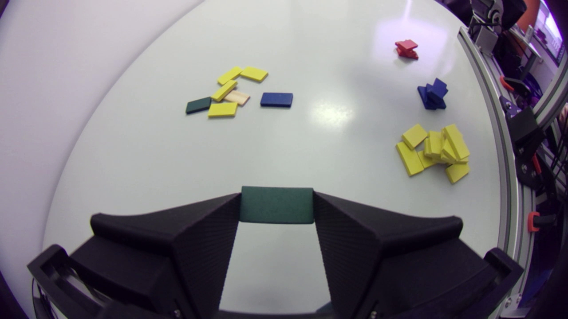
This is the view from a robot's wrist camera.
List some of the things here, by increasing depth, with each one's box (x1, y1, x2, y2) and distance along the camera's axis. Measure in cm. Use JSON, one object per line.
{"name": "yellow block", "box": [428, 131, 442, 157], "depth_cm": 18.1}
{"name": "yellow block", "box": [418, 151, 436, 169], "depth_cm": 18.7}
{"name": "yellow block", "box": [396, 142, 424, 176], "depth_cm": 19.0}
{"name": "yellow block", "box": [402, 124, 427, 150], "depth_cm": 19.9}
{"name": "blue block", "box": [260, 93, 293, 108], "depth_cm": 26.7}
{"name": "yellow block", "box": [208, 102, 237, 117], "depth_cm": 27.4}
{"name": "beige wooden block", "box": [224, 90, 250, 106], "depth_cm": 28.1}
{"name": "yellow block", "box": [211, 80, 237, 102], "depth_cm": 29.1}
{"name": "yellow block", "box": [240, 66, 268, 82], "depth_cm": 30.0}
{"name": "yellow block", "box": [217, 66, 243, 86], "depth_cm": 31.2}

